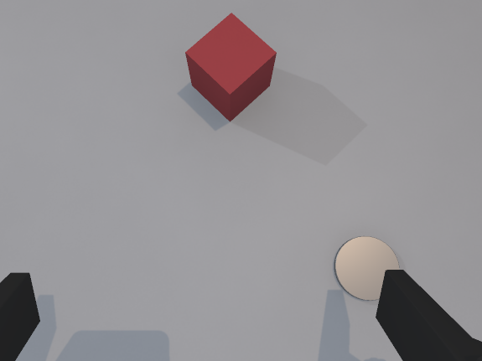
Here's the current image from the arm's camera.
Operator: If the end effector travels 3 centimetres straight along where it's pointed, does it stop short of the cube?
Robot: Yes.
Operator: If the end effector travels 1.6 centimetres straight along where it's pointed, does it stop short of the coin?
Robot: Yes.
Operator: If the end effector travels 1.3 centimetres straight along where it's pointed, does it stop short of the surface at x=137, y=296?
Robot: Yes.
